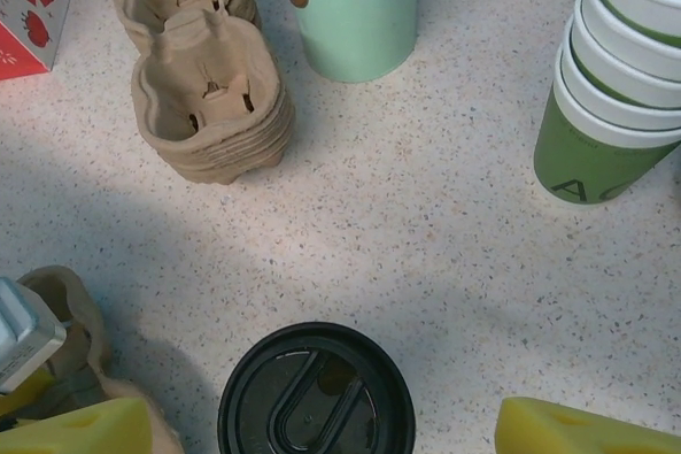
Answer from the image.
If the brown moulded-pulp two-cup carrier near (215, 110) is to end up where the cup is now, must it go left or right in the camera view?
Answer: Right.
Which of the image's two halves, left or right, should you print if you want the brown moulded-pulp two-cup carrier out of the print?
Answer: Right.
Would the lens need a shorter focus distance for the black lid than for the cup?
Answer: Yes.
